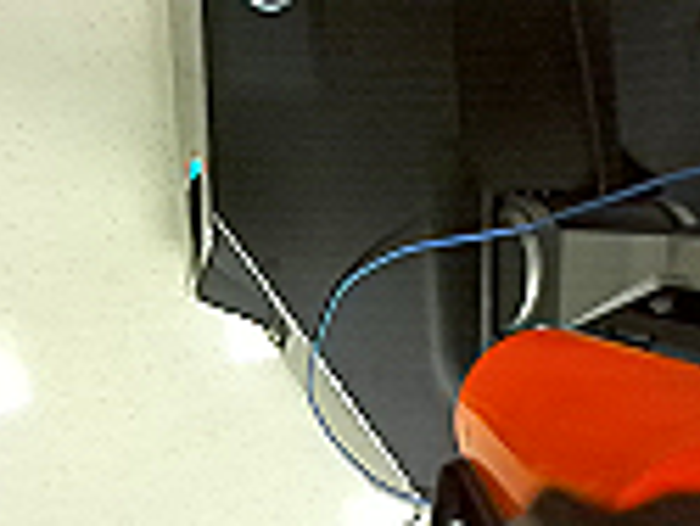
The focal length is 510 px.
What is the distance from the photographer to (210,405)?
74.2 centimetres

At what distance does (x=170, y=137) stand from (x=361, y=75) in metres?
0.34

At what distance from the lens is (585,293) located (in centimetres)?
35.6

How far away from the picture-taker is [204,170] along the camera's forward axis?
42.0 cm

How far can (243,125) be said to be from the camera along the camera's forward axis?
0.42 m

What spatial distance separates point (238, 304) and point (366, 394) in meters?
0.15

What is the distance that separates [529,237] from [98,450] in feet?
2.10

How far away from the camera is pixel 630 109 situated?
20.82 inches

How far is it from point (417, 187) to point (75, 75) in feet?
1.57

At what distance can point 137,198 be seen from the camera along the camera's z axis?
0.69 metres

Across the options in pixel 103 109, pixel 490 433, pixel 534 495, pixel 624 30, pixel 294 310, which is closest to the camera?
pixel 534 495

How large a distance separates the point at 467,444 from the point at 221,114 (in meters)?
0.36

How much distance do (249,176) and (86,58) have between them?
38.3 cm

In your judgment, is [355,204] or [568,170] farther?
[568,170]

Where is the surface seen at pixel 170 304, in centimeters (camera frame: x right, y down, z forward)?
(-24.3, 5.7, 71.2)

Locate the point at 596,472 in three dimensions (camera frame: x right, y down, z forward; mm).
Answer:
(43, 37, 85)

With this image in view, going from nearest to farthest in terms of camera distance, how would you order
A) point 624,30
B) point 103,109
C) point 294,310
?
point 294,310 < point 624,30 < point 103,109

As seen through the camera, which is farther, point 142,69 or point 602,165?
point 142,69

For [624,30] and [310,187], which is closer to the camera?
[310,187]

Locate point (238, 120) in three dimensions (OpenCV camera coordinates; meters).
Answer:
(-0.091, -0.117, 0.424)

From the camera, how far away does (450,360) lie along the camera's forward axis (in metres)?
0.45

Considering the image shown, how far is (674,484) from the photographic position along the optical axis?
0.08m

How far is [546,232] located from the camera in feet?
1.26
